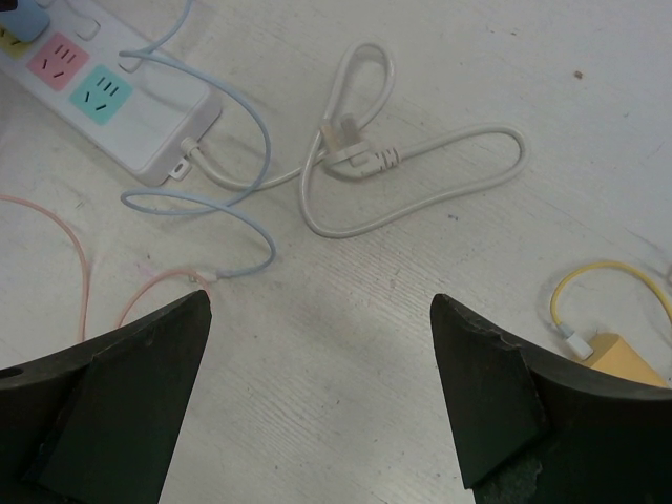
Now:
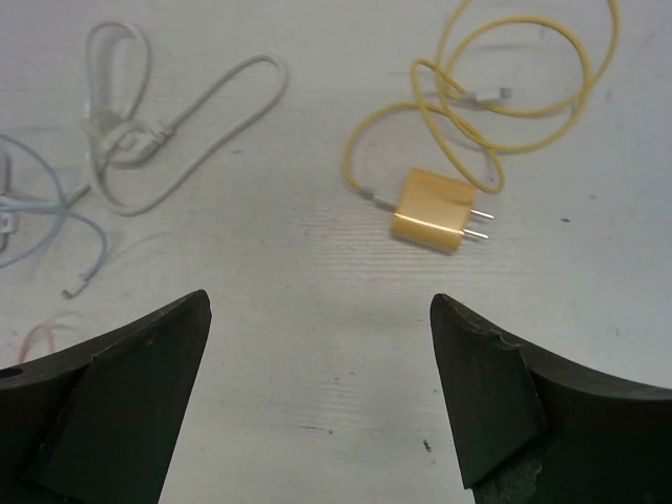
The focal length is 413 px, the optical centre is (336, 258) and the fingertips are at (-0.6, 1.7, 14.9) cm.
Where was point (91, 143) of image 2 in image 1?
[320, 142]
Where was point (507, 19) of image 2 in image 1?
out of view
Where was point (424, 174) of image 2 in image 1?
[624, 347]
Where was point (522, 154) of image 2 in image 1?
out of view
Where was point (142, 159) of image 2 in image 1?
[360, 177]
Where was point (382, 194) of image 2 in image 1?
[573, 339]
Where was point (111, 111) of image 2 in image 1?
[352, 120]
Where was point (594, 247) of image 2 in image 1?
out of view
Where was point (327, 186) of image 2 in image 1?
[519, 297]
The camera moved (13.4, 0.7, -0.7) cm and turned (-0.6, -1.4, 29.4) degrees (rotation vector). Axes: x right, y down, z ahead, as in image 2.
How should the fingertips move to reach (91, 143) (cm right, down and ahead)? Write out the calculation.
Match in image 1: (320, 142)
Lens distortion: small
Without the rotation = (320, 142) rotated by (0.6, 1.4, -29.4) degrees = (274, 158)
Parallax in x = 274 - 91 = 183 px
Pixels from centre = 274 - 336 = -62 px
Depth = (focal length × move right - pixels from centre × move ahead) / parallax = (413 × 13.4 - (-62) × (-0.7)) / 183 = (5534.2 - 43.4) / 183 = 5490.8 / 183 = 30.0 cm
Right of the camera ≈ -18.0 cm
Down from the camera ≈ -8.5 cm
Offset = (right, down, depth) - fingertips = (-18.0, -8.5, 30.0) - (-0.6, 1.7, 14.9) = (-17.4, -10.2, 15.1) cm
Between the fingers? no
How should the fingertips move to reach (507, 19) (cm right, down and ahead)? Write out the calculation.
Match in image 1: out of view, so can't triangulate
Estimated depth ≈ 27.0 cm
Right of the camera ≈ 11.4 cm
Down from the camera ≈ -15.9 cm
Offset = (right, down, depth) - fingertips = (11.4, -15.9, 27.0) - (-0.6, 1.7, 14.9) = (12.0, -17.6, 12.1) cm
Between the fingers? no
